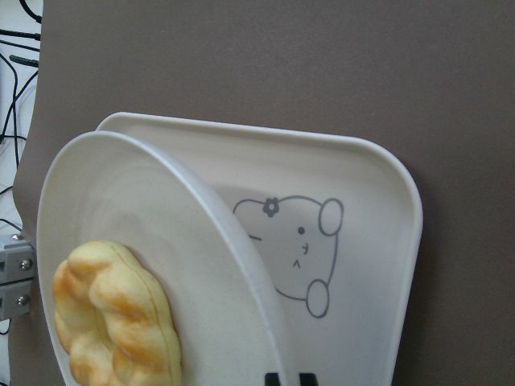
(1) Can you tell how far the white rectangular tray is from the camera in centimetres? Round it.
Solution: About 18 centimetres.
